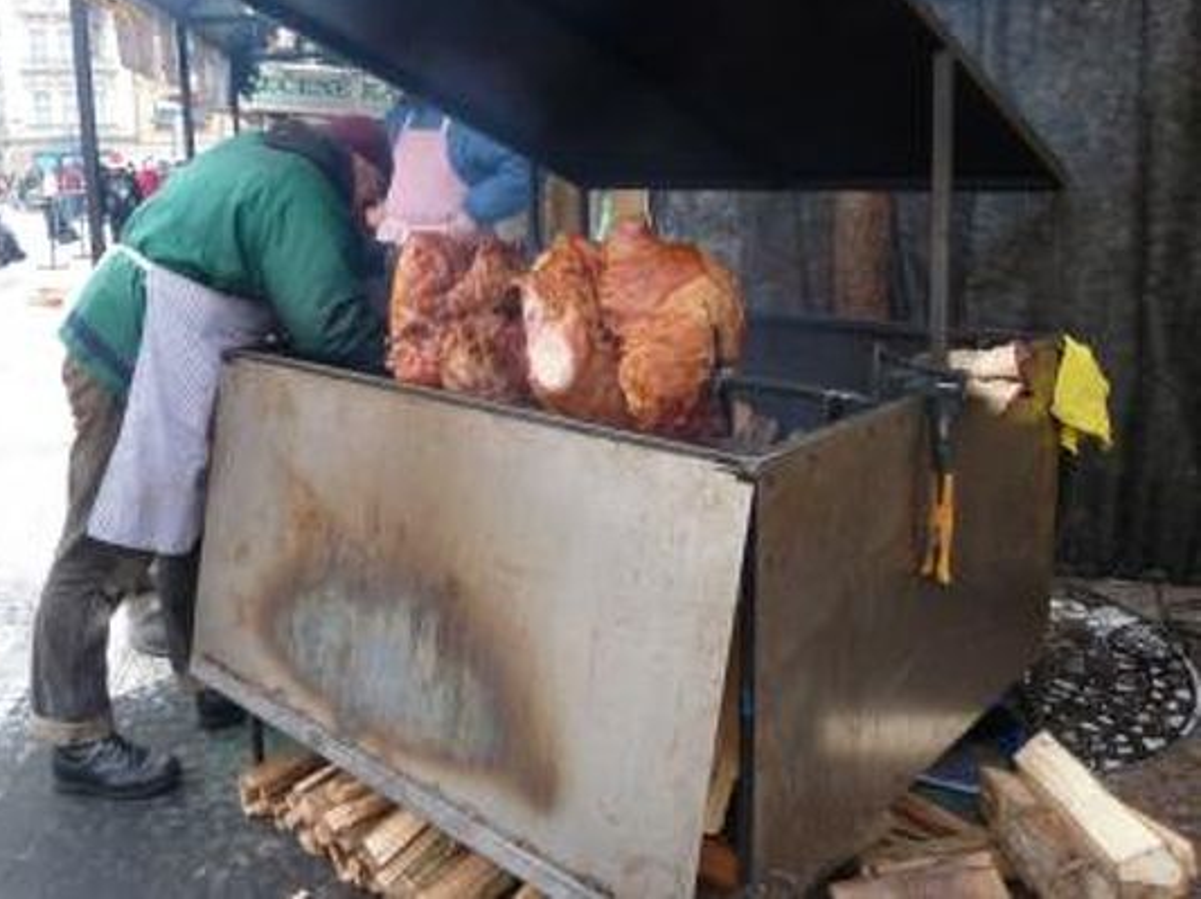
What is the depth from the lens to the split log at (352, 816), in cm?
293.0
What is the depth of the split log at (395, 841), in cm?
282.2
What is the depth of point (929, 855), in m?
2.611
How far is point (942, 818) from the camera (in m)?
2.836
